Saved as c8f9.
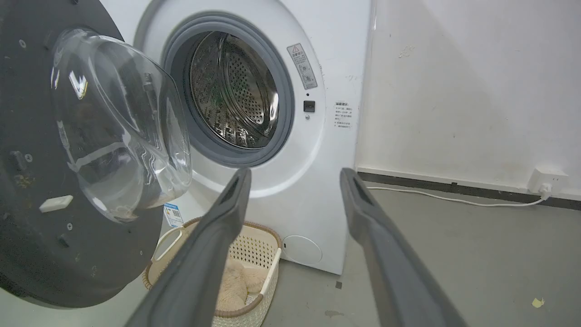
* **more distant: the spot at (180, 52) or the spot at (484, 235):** the spot at (484, 235)
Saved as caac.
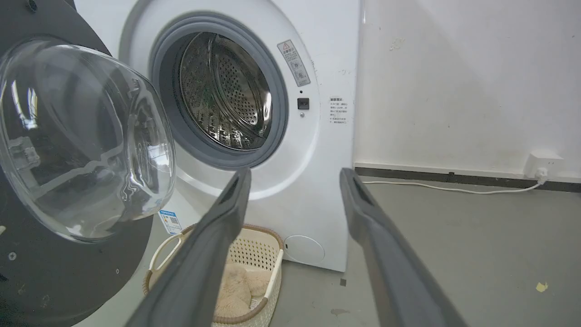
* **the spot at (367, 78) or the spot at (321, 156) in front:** the spot at (321, 156)
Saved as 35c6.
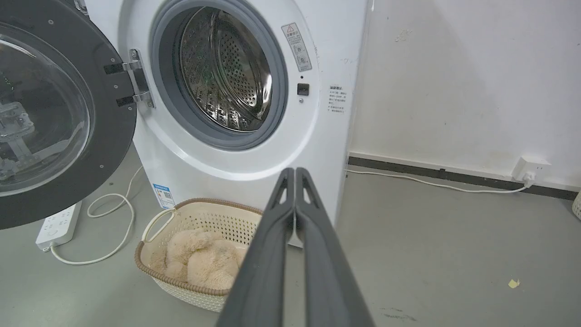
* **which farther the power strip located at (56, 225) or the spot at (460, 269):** the power strip located at (56, 225)
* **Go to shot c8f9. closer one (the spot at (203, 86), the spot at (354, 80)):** the spot at (354, 80)
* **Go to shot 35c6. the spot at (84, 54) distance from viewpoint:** 430 mm
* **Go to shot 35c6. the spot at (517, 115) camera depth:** 759 mm
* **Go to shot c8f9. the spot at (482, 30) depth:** 669 mm
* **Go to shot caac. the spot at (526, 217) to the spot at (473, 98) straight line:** 451 mm
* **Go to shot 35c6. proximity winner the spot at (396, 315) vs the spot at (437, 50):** the spot at (396, 315)
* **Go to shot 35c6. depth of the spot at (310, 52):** 388 mm
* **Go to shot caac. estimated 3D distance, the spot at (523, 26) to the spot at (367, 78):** 480 mm
